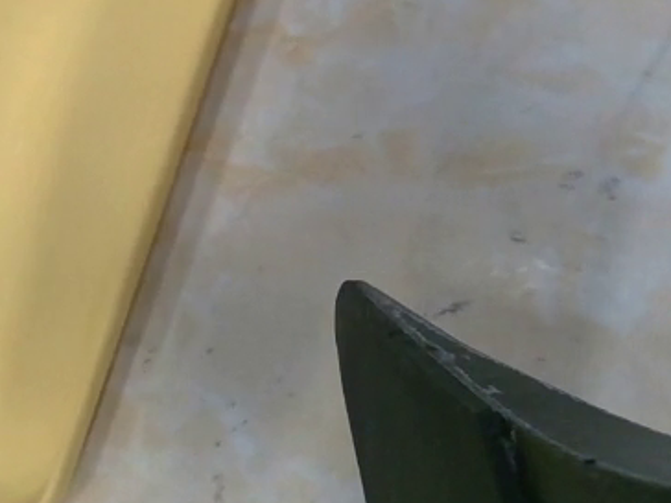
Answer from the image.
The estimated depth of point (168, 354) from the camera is 8 inches.
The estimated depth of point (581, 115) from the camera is 7 inches.
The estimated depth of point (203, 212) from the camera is 8 inches.
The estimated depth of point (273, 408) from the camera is 8 inches.
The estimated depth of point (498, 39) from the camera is 7 inches.
